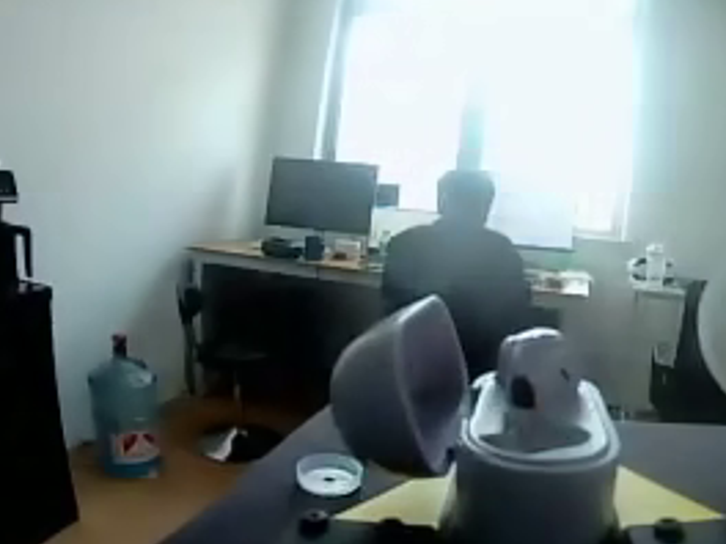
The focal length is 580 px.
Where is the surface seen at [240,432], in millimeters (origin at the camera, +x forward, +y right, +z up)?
(2306, -530, -651)

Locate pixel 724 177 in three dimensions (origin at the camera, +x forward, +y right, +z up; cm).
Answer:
(233.6, 169.6, 45.6)

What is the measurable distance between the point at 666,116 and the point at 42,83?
267.5 cm

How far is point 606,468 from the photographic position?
7.9cm

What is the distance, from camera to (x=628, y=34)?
8.034 ft

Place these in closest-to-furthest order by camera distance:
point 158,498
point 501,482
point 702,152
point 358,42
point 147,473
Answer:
point 501,482
point 158,498
point 147,473
point 702,152
point 358,42

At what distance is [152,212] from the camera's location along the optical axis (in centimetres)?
237.8

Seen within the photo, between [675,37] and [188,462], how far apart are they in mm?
2871

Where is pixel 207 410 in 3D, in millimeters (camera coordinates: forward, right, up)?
(2565, -740, -626)

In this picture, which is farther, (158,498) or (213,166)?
(213,166)

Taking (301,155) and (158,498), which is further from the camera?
(301,155)

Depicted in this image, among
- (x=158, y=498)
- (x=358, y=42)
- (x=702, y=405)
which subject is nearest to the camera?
(x=702, y=405)

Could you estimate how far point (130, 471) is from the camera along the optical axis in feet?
6.078

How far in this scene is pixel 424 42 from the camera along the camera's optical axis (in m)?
2.864

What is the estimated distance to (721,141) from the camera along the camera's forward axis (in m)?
2.322

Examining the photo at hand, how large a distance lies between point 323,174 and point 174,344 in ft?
3.501

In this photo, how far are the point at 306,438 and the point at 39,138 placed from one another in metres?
1.684

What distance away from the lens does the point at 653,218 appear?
249.4 cm

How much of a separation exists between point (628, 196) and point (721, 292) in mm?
1574

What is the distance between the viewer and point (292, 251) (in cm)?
238.4

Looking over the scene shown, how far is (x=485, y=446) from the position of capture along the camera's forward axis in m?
0.083

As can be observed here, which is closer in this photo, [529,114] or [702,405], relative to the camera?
[702,405]

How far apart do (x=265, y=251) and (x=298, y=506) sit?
200.4cm
